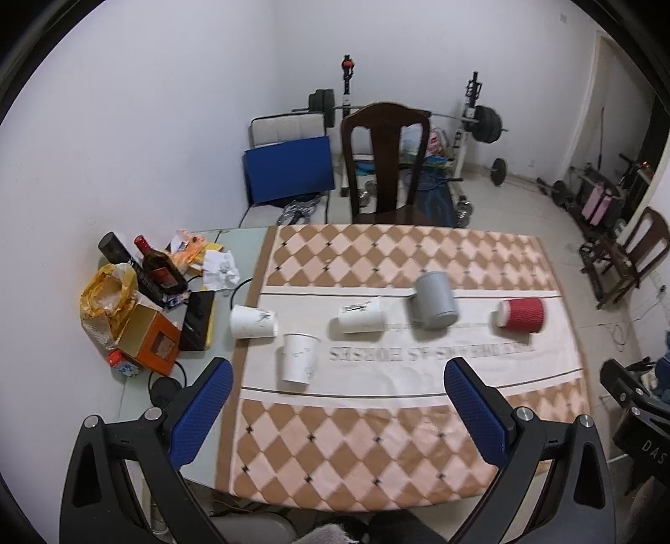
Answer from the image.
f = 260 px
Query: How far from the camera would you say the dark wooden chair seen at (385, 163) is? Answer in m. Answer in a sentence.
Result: Relative to the camera, the dark wooden chair seen at (385, 163) sits at a depth of 1.045 m.
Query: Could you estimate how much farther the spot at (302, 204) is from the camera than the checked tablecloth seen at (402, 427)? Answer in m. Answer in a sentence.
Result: Along the depth axis, the spot at (302, 204) lies beyond the checked tablecloth seen at (402, 427) by 0.833 m.
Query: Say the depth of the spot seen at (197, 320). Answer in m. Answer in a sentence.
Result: In this image, the depth of the spot seen at (197, 320) is roughly 0.529 m.
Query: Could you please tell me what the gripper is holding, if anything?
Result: The gripper is not holding anything; its jaws are open and empty.
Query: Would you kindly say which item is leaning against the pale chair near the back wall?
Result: A flat blue panel
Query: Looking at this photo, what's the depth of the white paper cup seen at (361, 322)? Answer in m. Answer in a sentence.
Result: The depth of the white paper cup seen at (361, 322) is 0.484 m.
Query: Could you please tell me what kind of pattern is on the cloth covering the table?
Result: A brown and cream diamond pattern
